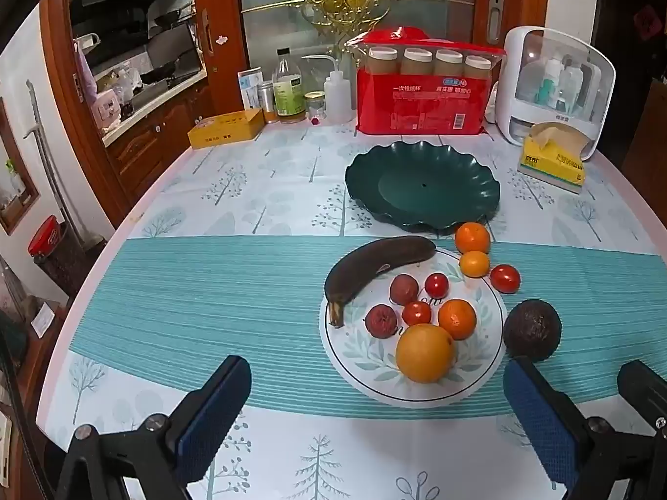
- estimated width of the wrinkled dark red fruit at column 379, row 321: 3.0 cm
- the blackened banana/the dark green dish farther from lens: the dark green dish
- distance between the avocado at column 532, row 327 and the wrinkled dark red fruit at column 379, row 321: 14.4 cm
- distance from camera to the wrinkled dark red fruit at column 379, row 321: 28.3 cm
